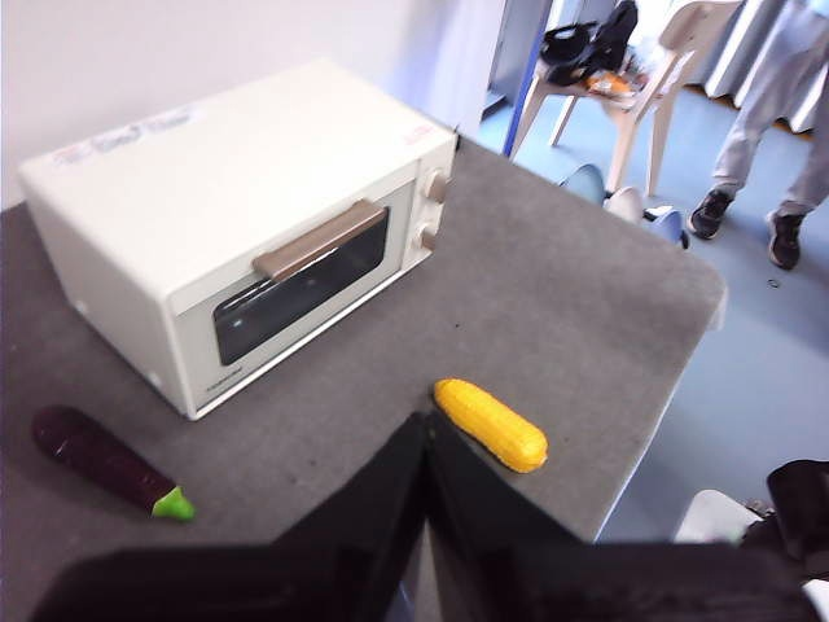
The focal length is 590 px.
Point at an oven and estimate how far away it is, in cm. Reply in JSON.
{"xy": [196, 193], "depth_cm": 49.5}
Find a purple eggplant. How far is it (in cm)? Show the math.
Location: (110, 461)
Opposite edges: (34, 416), (194, 510)
Size in pixels = √((194 − 34)² + (510 − 416)²) = 186 px
Actual size ≈ 16.8 cm
Depth = focal length × actual size ÷ size in pixels = 590 × 16.8 ÷ 186 = 53.3 cm
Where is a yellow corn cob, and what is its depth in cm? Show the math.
Location: (490, 425)
Opposite edges: (441, 380), (542, 464)
Size in pixels = √((542 − 441)² + (464 − 380)²) = 131 px
Actual size ≈ 13.3 cm
Depth = focal length × actual size ÷ size in pixels = 590 × 13.3 ÷ 131 = 59.9 cm
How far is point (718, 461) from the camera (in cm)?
158.4
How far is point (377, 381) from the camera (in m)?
0.64
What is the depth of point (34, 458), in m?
0.54
